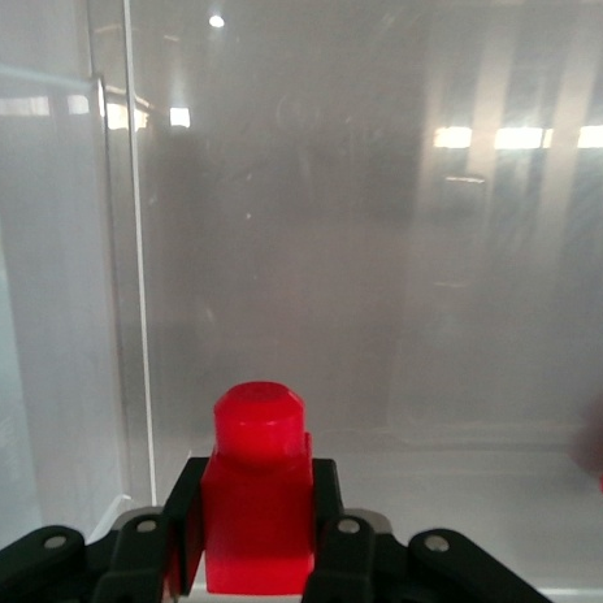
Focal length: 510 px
From where the picture was taken, the red block is about 5 in away.
Relative to the camera, the box sits at a depth of 9 in.
In the real world, the longest dimension of the red block is about 2 in.
